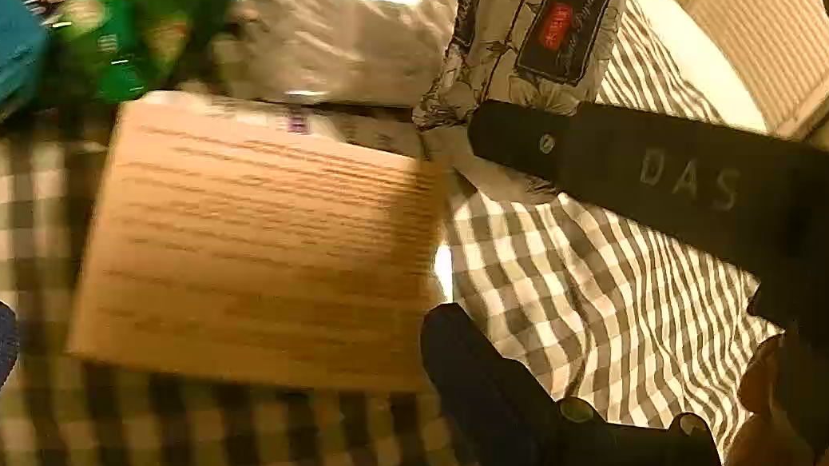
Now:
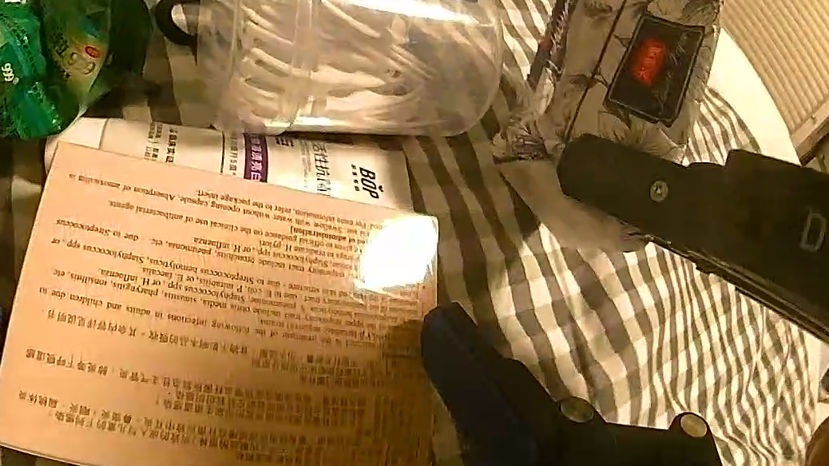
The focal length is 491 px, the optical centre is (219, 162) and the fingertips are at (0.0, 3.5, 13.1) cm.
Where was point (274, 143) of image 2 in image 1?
[311, 112]
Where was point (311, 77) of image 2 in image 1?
[346, 57]
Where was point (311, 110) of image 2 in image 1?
[343, 85]
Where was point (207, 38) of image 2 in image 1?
[250, 27]
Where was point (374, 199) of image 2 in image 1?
[394, 159]
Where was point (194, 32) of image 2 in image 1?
[238, 21]
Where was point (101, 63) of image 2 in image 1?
[187, 39]
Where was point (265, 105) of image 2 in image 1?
[306, 79]
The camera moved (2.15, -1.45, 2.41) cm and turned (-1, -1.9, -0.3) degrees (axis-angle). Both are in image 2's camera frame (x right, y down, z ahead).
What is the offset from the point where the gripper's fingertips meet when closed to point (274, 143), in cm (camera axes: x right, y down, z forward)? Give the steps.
In image 1: (311, 112)
Lens distortion: small
Without the rotation = (311, 112) rotated by (1, 1.9, 0.3) degrees = (328, 103)
Disparity in x = 328 - 274 = 54 px
Pixels from centre = 328 - 219 = 109 px
Depth = (focal length * move right - pixels from centre * move ahead) / disparity = (491 * 2.15 - 109 * 2.41) / 54 = (1055.65 - 262.69) / 54 = 792.96 / 54 = 14.7 cm
Right of the camera = (x - centre x) * depth / focal length = (274 - 219) * 14.7 / 491 = 1.6 cm
Down from the camera = (y - centre y) * depth / focal length = (143 - 162) * 14.7 / 491 = -0.6 cm
Offset = (right, down, depth) - fingertips = (1.6, -0.6, 14.7) - (0.0, 3.5, 13.1) = (1.6, -4.1, 1.6) cm
Would closing now pinch that exact spot? no
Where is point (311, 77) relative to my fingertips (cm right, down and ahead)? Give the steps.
In image 1: (346, 57)
Lens distortion: small
Without the rotation = (346, 57) rotated by (1, 1.9, 0.3) degrees = (365, 48)
Disparity in x = 365 - 311 = 54 px
Pixels from centre = 365 - 219 = 146 px
Depth = (focal length * move right - pixels from centre * move ahead) / disparity = (491 * 2.15 - 146 * 2.41) / 54 = (1055.65 - 351.86) / 54 = 703.79 / 54 = 13.0 cm
Right of the camera = (x - centre x) * depth / focal length = (311 - 219) * 13.0 / 491 = 2.4 cm
Down from the camera = (y - centre y) * depth / focal length = (77 - 162) * 13.0 / 491 = -2.3 cm
Offset = (right, down, depth) - fingertips = (2.4, -2.3, 13.0) - (0.0, 3.5, 13.1) = (2.4, -5.8, -0.1) cm
Would closing now pinch that exact spot? no
